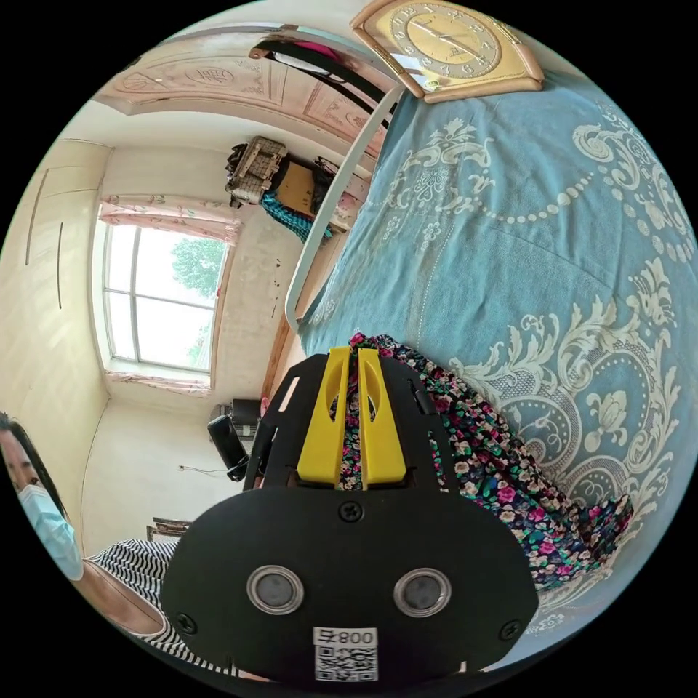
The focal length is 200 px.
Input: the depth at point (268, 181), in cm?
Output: It's roughly 142.9 centimetres from the lens.
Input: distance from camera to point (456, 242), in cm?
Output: Approximately 30.6 centimetres.
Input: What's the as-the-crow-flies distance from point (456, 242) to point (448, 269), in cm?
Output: Straight line: 5.5 centimetres.
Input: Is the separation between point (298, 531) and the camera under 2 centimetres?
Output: nope
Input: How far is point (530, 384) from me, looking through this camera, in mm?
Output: About 198 millimetres.
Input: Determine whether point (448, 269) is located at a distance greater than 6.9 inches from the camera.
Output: yep
